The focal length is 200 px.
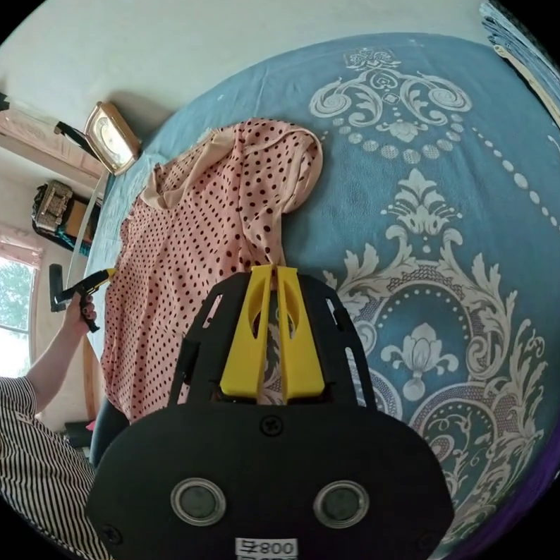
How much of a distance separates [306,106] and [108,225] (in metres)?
0.85

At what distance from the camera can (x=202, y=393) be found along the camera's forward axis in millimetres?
56

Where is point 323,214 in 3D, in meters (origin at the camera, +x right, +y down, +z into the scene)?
(0.041, -0.062, 0.178)

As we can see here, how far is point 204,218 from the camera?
0.849 ft

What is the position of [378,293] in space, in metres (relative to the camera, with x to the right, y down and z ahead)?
(0.076, 0.011, 0.142)

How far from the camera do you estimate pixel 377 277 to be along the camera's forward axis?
0.14 m

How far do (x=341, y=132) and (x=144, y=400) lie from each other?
19.54 inches

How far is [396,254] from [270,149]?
0.20m

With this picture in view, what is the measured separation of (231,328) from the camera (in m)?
0.08

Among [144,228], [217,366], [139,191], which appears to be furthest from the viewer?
[139,191]

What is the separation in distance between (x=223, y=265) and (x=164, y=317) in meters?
0.15

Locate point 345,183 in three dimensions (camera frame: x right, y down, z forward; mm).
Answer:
(65, -94, 172)

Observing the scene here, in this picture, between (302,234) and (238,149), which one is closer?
(302,234)

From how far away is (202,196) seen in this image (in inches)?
10.59

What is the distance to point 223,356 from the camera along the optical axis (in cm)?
6.8

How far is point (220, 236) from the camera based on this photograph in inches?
9.00

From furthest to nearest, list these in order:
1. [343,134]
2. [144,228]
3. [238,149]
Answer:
1. [144,228]
2. [238,149]
3. [343,134]

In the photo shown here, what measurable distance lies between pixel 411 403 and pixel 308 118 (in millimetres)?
331

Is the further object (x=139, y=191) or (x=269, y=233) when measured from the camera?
(x=139, y=191)

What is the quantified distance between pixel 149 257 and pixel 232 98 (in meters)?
0.40

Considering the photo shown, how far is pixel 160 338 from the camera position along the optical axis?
263 mm

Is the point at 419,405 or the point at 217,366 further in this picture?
the point at 419,405

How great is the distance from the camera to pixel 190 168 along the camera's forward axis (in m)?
0.31
